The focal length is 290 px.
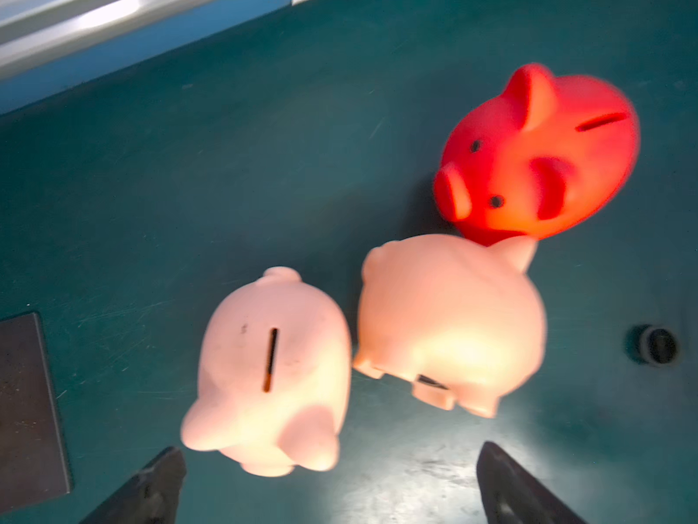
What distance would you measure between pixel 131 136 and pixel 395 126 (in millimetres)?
239

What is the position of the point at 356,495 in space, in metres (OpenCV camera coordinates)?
(0.005, 0.181, 0.238)

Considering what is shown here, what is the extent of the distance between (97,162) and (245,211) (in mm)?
139

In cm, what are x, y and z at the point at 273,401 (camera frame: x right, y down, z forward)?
(-4.0, 6.9, 14.9)

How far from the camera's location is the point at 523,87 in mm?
180

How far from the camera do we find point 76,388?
0.228 meters

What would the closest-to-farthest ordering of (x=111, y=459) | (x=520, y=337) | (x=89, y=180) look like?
(x=520, y=337)
(x=111, y=459)
(x=89, y=180)

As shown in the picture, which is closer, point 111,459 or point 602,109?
point 602,109

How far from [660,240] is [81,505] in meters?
0.543

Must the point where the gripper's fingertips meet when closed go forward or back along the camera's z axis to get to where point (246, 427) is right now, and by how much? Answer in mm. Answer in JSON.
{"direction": "forward", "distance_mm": 52}

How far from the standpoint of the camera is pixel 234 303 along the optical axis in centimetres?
17.6

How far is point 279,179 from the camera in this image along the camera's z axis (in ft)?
0.855

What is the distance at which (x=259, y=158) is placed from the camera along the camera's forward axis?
10.29 inches

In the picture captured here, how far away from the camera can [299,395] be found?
154 millimetres

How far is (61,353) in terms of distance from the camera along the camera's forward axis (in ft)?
0.753

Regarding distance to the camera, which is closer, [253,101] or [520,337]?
[520,337]

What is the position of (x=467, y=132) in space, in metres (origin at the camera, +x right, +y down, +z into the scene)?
(0.078, -0.080, 0.205)

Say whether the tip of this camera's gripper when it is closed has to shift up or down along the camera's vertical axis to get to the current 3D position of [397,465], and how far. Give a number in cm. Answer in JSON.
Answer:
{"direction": "down", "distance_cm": 10.6}

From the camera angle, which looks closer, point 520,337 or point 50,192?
point 520,337

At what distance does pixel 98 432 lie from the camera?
226 millimetres

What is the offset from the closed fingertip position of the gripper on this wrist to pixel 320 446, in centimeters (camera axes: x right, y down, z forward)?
(-0.9, 3.6, 5.6)

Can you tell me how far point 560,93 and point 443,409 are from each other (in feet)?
0.734

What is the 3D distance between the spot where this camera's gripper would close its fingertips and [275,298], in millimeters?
96

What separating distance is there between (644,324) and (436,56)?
0.954 ft

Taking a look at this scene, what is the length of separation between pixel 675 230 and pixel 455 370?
277 mm

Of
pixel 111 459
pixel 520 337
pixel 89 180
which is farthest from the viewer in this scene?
pixel 89 180

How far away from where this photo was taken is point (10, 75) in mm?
225
